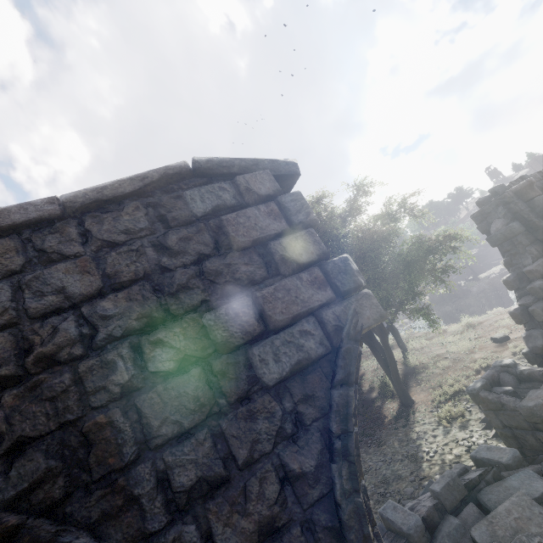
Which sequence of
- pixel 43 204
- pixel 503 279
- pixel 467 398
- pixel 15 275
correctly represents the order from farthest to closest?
pixel 467 398 > pixel 503 279 > pixel 43 204 > pixel 15 275

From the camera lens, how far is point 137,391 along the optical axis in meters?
1.98

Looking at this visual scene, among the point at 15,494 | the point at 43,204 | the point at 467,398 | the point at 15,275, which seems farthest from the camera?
the point at 467,398

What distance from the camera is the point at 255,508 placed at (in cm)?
183

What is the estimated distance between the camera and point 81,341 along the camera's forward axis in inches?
80.6

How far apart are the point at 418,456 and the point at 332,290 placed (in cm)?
892

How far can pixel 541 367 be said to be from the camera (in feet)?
22.7

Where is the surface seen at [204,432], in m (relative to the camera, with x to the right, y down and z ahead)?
(-0.49, 1.16, 1.96)

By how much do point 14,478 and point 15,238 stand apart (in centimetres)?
176

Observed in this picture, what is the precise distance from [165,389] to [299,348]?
42.7 inches

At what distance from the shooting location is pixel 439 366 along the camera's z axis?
13.3m

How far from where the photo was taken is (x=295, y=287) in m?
2.53

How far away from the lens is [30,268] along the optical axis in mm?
2197

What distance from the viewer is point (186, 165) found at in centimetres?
289

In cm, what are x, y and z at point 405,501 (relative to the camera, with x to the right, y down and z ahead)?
(343, 585, 692)

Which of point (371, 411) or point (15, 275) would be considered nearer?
point (15, 275)

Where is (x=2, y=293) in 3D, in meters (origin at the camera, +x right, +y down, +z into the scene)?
(-2.06, 0.17, 2.08)

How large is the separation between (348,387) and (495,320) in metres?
18.8

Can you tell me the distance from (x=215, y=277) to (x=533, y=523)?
18.9 feet

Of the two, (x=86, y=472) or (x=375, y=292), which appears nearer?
(x=86, y=472)

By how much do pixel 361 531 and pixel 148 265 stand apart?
2553mm

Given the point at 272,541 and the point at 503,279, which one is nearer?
the point at 272,541

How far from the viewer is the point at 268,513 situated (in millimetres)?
1831
